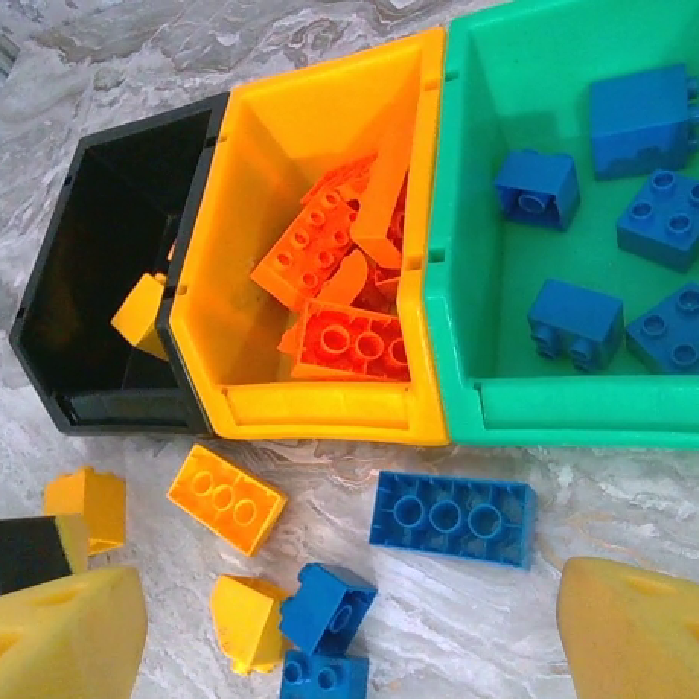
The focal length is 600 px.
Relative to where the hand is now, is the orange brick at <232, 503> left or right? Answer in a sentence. To line up with the orange brick at <232, 503>, the gripper must shift left.
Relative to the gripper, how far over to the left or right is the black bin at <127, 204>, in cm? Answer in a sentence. The lateral offset of the black bin at <127, 204> from the gripper fingertips is 14.5 cm to the left.
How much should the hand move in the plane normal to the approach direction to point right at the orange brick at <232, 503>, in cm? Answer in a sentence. The alignment correction needed for the orange brick at <232, 503> in the gripper's frame is 5.6 cm to the left and 11.3 cm down.
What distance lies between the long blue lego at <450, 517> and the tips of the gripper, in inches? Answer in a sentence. The long blue lego at <450, 517> is located 6.4 in from the end effector's fingertips.
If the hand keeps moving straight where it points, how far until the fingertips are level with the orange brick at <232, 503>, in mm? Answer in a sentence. To be level with the orange brick at <232, 503>, the gripper must still advance 166 mm.
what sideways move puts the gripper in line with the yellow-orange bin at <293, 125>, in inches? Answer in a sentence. The horizontal offset in the image from the tool tip to the yellow-orange bin at <293, 125> is 1.1 in to the left.
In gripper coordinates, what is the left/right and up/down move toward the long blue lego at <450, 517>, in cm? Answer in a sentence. Aligning the claw with the long blue lego at <450, 517> in the end effector's frame takes 4.3 cm to the right and 9.1 cm down.
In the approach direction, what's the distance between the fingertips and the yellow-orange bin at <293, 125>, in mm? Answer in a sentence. Along the tool axis, the yellow-orange bin at <293, 125> sits beyond the tool tip by 280 mm.
